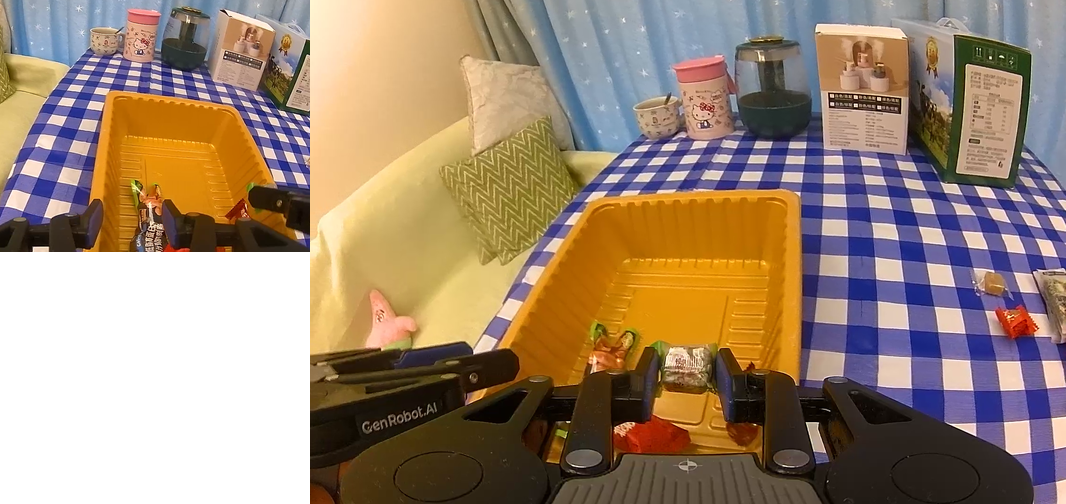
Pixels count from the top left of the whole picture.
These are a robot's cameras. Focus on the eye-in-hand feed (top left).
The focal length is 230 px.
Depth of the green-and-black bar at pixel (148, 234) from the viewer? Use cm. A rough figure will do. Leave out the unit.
23
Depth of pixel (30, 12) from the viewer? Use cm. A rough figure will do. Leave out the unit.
94
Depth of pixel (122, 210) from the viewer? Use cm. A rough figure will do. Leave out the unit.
26
